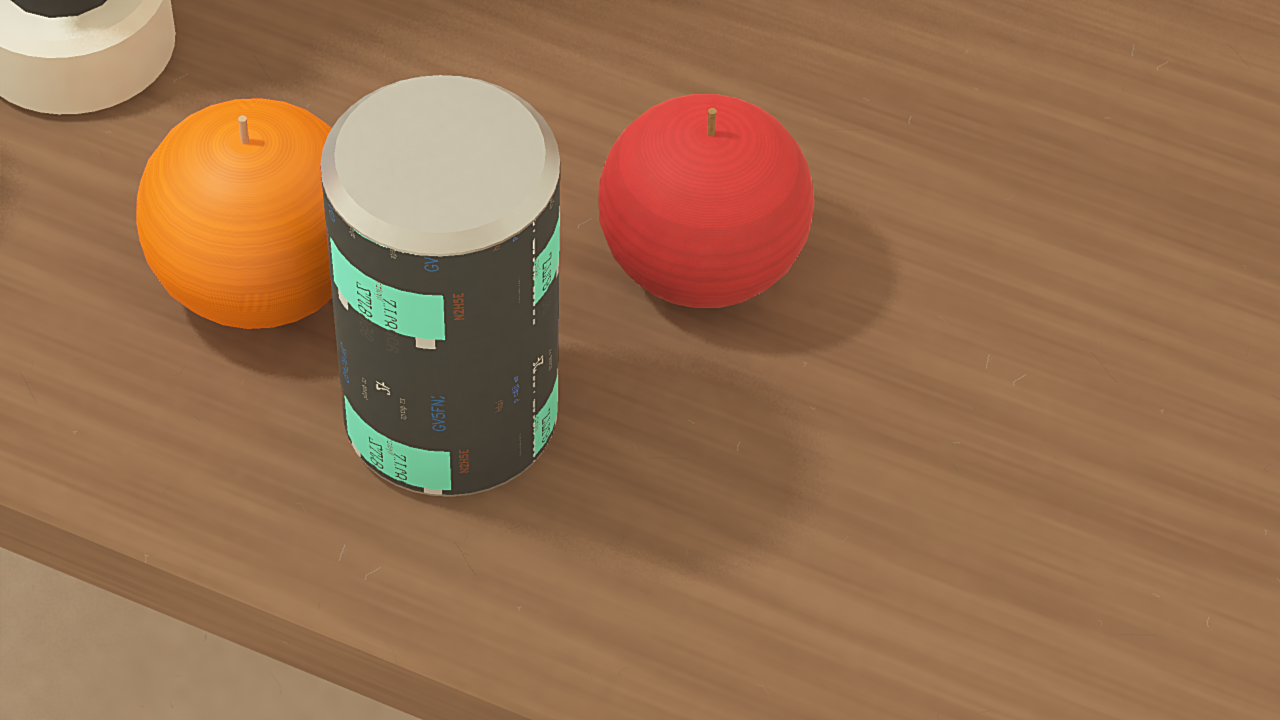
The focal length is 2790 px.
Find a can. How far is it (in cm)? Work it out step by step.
Position in the image: (445, 281)
Edges: (332, 295), (558, 275)
Size in the image = √((558 - 332)² + (295 - 275)²) = 227 px
True size ≈ 6.4 cm
Depth = focal length · true size / size in the image = 2790 · 6.4 / 227 = 78.7 cm
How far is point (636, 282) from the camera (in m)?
0.881
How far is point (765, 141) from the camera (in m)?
0.858
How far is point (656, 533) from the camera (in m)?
0.839
